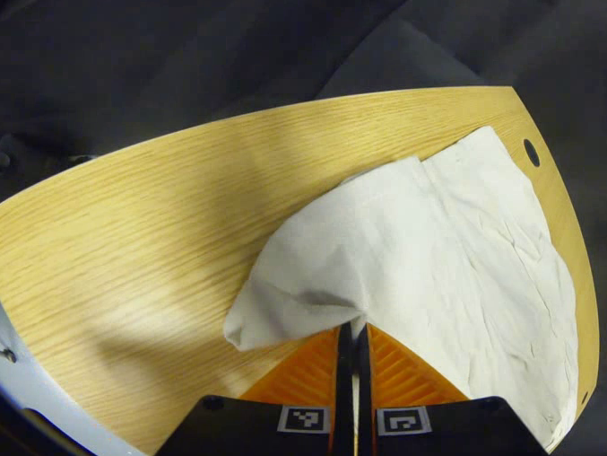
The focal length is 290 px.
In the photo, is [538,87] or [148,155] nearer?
[148,155]

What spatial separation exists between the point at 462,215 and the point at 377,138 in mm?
110

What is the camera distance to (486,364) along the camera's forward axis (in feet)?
0.627

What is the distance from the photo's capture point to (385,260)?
0.574 feet

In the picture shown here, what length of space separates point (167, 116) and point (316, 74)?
358 millimetres

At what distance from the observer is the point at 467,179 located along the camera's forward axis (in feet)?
0.811

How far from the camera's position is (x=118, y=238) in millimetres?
130

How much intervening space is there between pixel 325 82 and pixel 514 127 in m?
0.440

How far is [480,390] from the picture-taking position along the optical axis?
0.592 feet

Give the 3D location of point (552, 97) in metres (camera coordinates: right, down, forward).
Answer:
(0.520, -0.311, 0.374)

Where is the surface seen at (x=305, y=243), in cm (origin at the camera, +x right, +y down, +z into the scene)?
(0.1, 1.0, 16.0)

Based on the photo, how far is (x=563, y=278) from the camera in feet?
0.912

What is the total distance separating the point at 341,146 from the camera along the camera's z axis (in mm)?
199

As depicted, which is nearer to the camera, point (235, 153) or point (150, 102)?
point (235, 153)

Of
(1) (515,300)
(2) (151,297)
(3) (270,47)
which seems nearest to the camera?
(2) (151,297)

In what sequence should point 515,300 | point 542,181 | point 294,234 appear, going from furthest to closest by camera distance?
point 542,181 > point 515,300 > point 294,234

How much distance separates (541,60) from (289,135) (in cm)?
61.5

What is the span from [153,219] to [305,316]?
0.321 ft

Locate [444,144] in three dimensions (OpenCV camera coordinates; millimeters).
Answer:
(141, -95, 253)

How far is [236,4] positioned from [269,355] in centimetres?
53.3

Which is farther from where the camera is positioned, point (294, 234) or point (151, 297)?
point (294, 234)

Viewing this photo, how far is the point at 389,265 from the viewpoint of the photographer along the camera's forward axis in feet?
0.576

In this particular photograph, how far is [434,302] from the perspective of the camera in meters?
0.186
